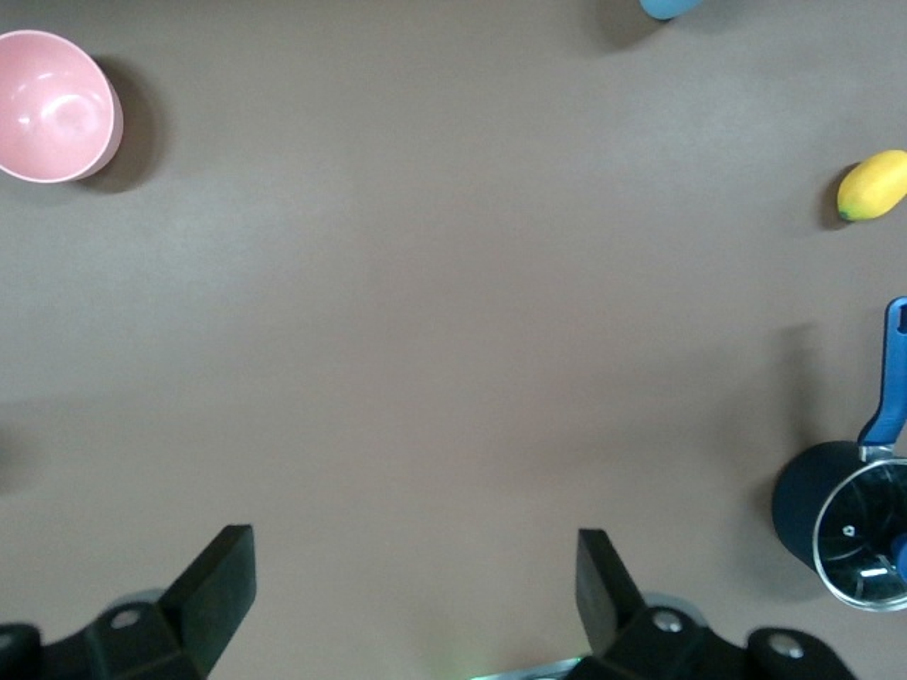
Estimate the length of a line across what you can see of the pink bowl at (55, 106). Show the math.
Real size ≈ 13.5 cm
Opposite edges: (61, 37), (61, 182)
Size in pixels = 182 - 37 = 145 px
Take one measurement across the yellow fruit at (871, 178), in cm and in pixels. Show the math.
Real size ≈ 6.5 cm
Opposite edges: (871, 156), (871, 218)
Size in pixels = 218 - 156 = 62 px
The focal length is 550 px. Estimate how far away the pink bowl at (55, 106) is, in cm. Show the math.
Depth = focal length * real size / size in pixels = 550 * 13.5 / 145 = 51.2 cm
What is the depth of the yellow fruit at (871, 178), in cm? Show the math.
Depth = focal length * real size / size in pixels = 550 * 6.5 / 62 = 57.7 cm
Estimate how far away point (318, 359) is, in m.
0.610
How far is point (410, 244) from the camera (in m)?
0.598
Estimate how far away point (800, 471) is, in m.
0.628
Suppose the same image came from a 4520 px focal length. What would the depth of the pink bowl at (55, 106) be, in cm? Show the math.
Depth = focal length * real size / size in pixels = 4520 * 13.5 / 145 = 420.8 cm
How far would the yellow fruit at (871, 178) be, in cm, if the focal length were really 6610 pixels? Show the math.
Depth = focal length * real size / size in pixels = 6610 * 6.5 / 62 = 693.0 cm
